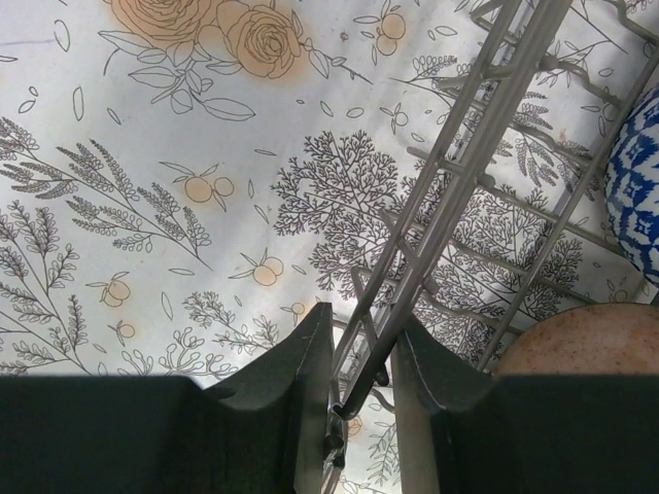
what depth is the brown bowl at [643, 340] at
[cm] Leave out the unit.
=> 16
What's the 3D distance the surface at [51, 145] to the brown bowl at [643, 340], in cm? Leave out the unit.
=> 25
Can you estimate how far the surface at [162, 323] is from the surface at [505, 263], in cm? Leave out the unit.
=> 17
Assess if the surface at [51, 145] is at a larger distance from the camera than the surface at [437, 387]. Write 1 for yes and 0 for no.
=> 1
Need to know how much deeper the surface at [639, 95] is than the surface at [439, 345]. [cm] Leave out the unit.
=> 9
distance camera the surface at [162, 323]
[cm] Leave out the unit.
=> 21
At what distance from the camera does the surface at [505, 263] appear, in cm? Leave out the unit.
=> 21
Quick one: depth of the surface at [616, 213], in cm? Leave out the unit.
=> 17
